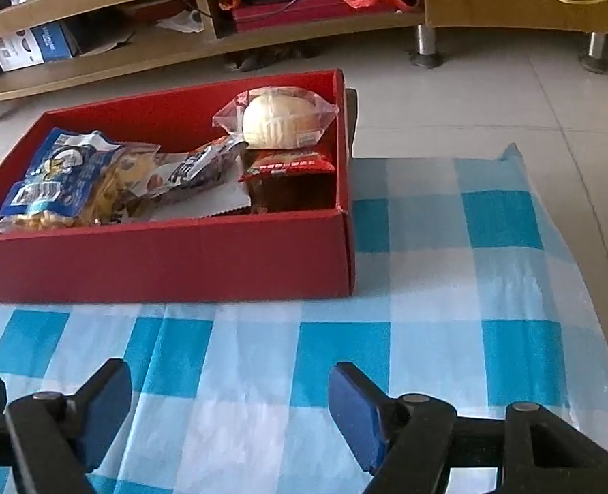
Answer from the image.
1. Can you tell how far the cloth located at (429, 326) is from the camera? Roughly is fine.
about 0.30 m
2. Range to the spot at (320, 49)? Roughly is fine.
about 1.07 m
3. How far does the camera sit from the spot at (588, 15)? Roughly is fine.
about 0.74 m
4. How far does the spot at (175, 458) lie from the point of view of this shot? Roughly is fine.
about 0.26 m
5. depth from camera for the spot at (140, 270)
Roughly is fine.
about 0.31 m
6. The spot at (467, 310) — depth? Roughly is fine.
about 0.30 m
